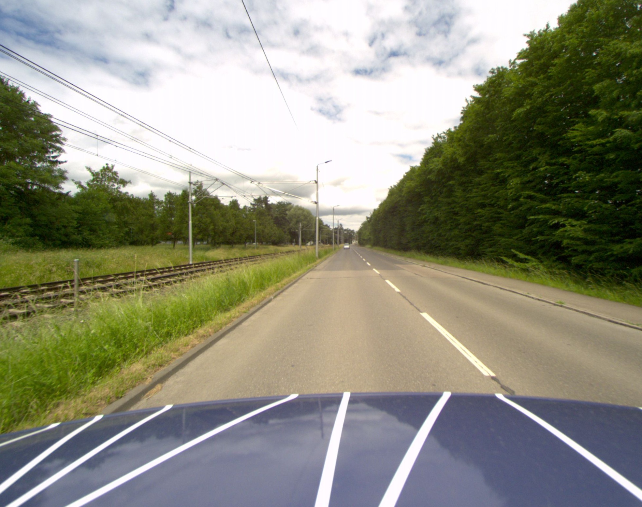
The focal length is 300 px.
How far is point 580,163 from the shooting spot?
1072 centimetres

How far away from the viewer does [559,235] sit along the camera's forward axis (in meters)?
11.2

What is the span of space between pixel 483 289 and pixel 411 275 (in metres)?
4.66

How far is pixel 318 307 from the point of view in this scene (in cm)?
797

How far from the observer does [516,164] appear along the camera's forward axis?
564 inches

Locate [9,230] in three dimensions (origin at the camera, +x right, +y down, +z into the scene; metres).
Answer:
(-28.38, -2.15, 30.17)

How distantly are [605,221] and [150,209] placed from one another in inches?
2511

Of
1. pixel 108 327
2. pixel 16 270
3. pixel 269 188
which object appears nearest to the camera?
pixel 108 327

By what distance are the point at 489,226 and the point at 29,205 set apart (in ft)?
137

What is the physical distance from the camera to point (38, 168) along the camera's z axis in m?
29.8

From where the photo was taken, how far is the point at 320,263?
78.4ft

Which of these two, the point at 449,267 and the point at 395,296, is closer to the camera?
the point at 395,296

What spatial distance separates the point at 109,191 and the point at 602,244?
55.4 metres

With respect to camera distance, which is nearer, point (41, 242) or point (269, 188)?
point (269, 188)

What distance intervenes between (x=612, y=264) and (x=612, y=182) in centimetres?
305

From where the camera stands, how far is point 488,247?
1900cm

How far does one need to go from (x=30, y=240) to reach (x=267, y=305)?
32.7 metres

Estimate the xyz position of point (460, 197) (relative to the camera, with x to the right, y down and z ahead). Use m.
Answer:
(11.07, -4.40, 22.14)

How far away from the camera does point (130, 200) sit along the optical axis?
50251 millimetres

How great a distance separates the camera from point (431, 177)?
87.8 ft

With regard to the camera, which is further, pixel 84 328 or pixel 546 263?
pixel 546 263

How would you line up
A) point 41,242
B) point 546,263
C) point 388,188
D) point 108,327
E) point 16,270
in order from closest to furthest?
point 108,327, point 546,263, point 16,270, point 41,242, point 388,188

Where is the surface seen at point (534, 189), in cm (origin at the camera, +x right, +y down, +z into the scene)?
(1077, -323, 1382)
